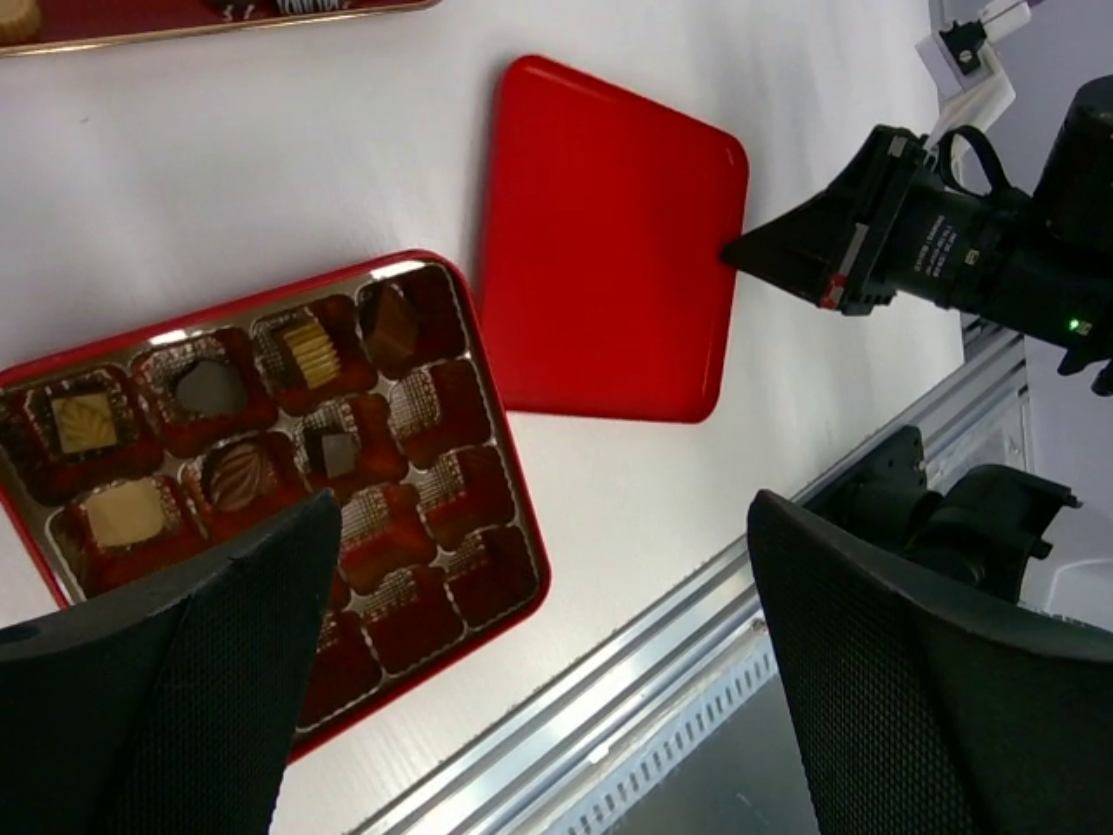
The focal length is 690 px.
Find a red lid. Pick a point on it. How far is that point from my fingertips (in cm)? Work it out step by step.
Where the fingertips would meet: at (542, 505), depth ≈ 14.9 cm
Red lid: at (616, 195), depth ≈ 39.8 cm
Ahead = object depth - fingertip depth = 39.8 - 14.9 = 24.9 cm
Right of the fingertips ≈ 3.7 cm
Down from the fingertips ≈ -15.0 cm
Straight-line distance = √(ahead² + right² + down²) = √(24.9² + 3.7² + (-15.0)²) = 29.3 cm
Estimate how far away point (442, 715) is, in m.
0.385
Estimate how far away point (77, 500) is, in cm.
23.7
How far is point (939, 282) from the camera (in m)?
0.353
